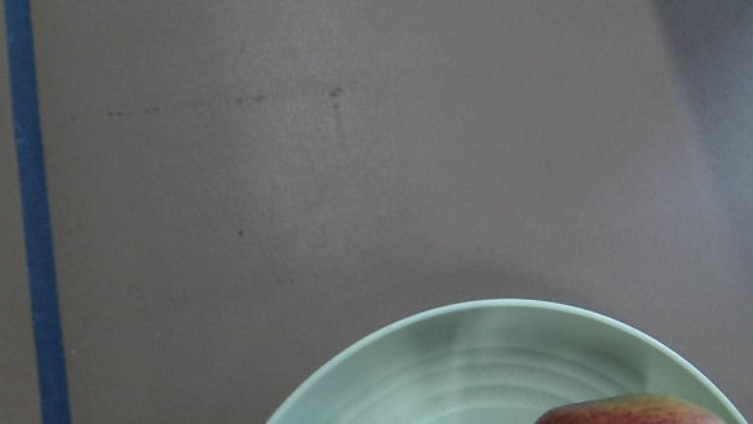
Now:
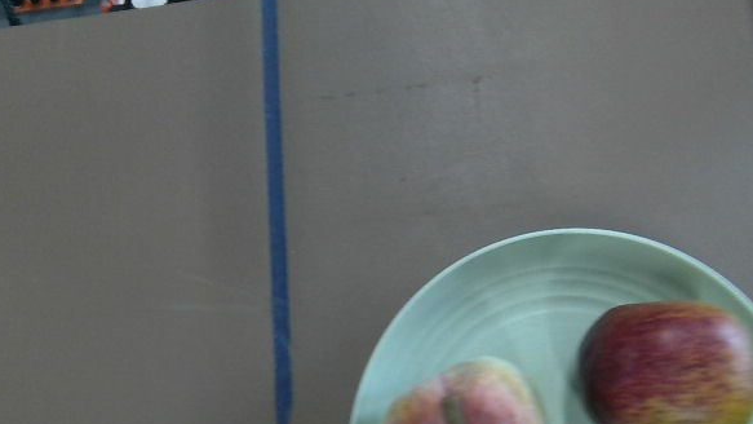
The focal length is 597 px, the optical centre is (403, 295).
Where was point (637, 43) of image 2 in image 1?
[535, 48]
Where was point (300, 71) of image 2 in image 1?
[70, 75]
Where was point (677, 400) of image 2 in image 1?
out of view
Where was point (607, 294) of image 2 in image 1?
[532, 378]
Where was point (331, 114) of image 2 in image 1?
[124, 139]
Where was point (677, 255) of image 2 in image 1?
[620, 326]
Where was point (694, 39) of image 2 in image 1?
[599, 46]
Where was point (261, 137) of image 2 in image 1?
[10, 176]
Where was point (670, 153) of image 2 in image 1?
[587, 187]
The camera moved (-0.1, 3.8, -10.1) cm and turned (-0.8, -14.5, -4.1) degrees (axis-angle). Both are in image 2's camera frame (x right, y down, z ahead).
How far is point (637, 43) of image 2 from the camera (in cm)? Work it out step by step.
In image 1: (535, 48)
Lens distortion: small
With the camera's turn undone = (535, 48) rotated by (0.8, 14.5, 4.1) degrees = (729, 30)
Shift in x = 729 − 637 = 92 px
Pixels from centre = 729 − 403 = 326 px
Depth = (focal length × move right − pixels from centre × move ahead) / shift = (597 × (-0.1) − 326 × (-10.1)) / 92 = (-59.7 − (-3292.6)) / 92 = 3232.9 / 92 = 35.1 cm
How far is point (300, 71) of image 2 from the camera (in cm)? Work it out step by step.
In image 1: (70, 75)
Lens distortion: small
With the camera's turn undone = (70, 75) rotated by (0.8, 14.5, 4.1) degrees = (260, 71)
Shift in x = 260 − 300 = -40 px
Pixels from centre = 260 − 403 = -143 px
Depth = (focal length × move right − pixels from centre × move ahead) / shift = (597 × (-0.1) − (-143) × (-10.1)) / (-40) = (-59.7 − 1444.3) / (-40) = -1504 / (-40) = 37.6 cm
